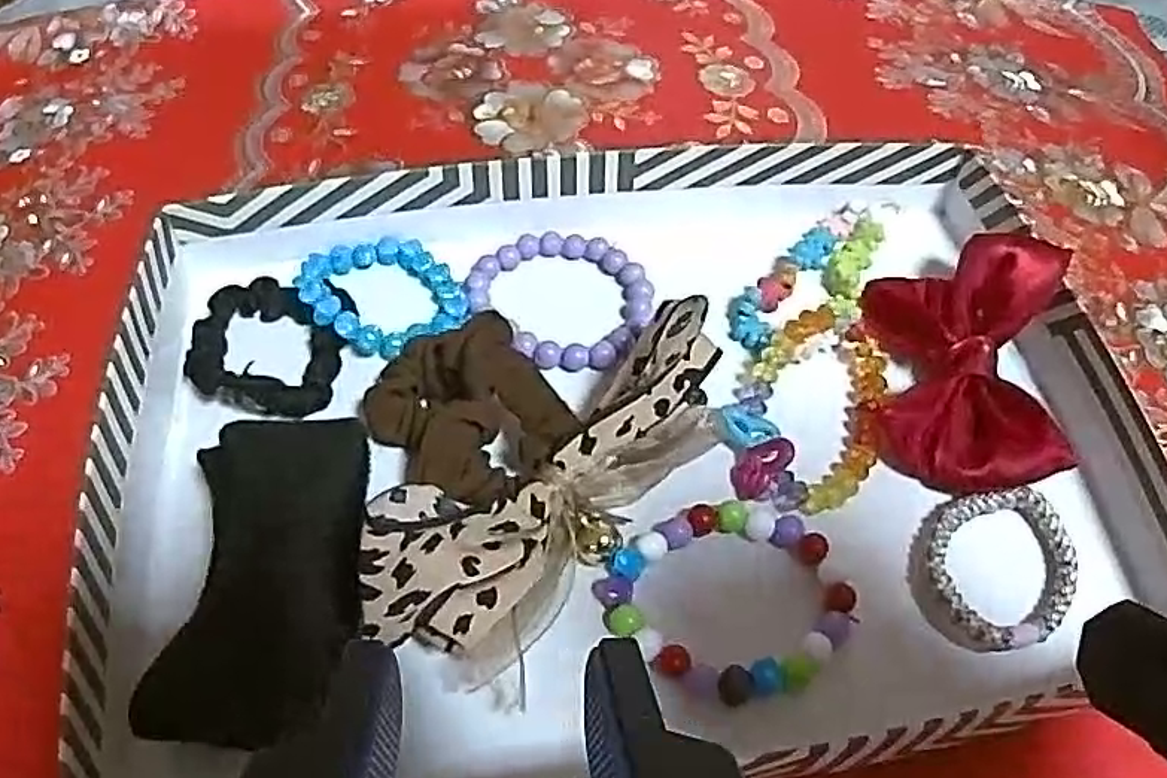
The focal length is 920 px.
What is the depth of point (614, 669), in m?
0.108
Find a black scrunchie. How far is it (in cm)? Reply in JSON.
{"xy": [258, 364], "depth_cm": 32.3}
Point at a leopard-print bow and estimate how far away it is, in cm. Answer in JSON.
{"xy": [497, 528], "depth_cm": 24.7}
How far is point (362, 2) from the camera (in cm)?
49.2
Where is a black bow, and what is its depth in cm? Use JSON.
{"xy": [258, 580], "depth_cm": 23.1}
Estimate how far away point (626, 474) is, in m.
0.271
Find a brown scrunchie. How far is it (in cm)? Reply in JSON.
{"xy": [459, 401], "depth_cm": 27.6}
